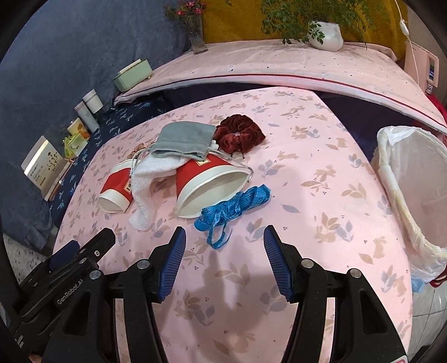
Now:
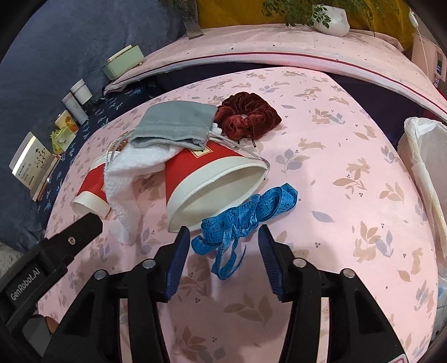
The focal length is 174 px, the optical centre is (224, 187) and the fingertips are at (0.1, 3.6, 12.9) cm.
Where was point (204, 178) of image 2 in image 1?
[203, 179]
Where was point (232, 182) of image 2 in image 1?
[224, 184]
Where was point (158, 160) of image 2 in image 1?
[172, 167]
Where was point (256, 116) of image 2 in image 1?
[245, 135]
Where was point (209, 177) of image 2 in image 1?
[207, 178]
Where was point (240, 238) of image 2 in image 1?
[228, 222]
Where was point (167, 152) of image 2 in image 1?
[178, 162]
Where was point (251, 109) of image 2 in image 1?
[242, 129]
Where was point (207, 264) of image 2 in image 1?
[205, 241]
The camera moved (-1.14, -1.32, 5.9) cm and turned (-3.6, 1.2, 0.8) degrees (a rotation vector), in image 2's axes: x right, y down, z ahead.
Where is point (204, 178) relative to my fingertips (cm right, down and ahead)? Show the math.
In image 1: (203, 179)
Lens distortion: small
With the camera's turn undone = (203, 179) rotated by (3.6, -1.2, -0.8) degrees = (199, 168)
Shift in y = 168 - 178 = -10 px
Pixels from centre = 168 - 187 = -19 px
Depth = (focal length * move down - pixels from centre * move ahead) / shift = (174 * (-1.32) - (-19) * 5.9) / (-10) = (-229.68 - (-112.1)) / (-10) = -117.58 / (-10) = 11.8 cm
Right of the camera = (x - centre x) * depth / focal length = (204 - 224) * 11.8 / 174 = -1.4 cm
Down from the camera = (y - centre y) * depth / focal length = (178 - 187) * 11.8 / 174 = -0.6 cm
Offset = (right, down, depth) - fingertips = (-1.4, -0.6, 11.8) - (0.1, 3.6, 12.9) = (-1.5, -4.2, -1.1) cm
Would closing now pinch that exact spot? no
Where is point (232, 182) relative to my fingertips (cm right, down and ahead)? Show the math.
In image 1: (224, 184)
Lens distortion: small
With the camera's turn undone = (224, 184) rotated by (3.6, -1.2, -0.8) degrees = (220, 173)
Shift in x = 220 - 232 = -12 px
Pixels from centre = 220 - 224 = -4 px
Depth = (focal length * move right - pixels from centre * move ahead) / shift = (174 * (-1.14) - (-4) * 5.9) / (-12) = (-198.36 - (-23.6)) / (-12) = -174.76 / (-12) = 14.6 cm
Right of the camera = (x - centre x) * depth / focal length = (232 - 224) * 14.6 / 174 = 0.7 cm
Down from the camera = (y - centre y) * depth / focal length = (182 - 187) * 14.6 / 174 = -0.4 cm
Offset = (right, down, depth) - fingertips = (0.7, -0.4, 14.6) - (0.1, 3.6, 12.9) = (0.6, -4.0, 1.7) cm
Would closing now pinch that exact spot? no
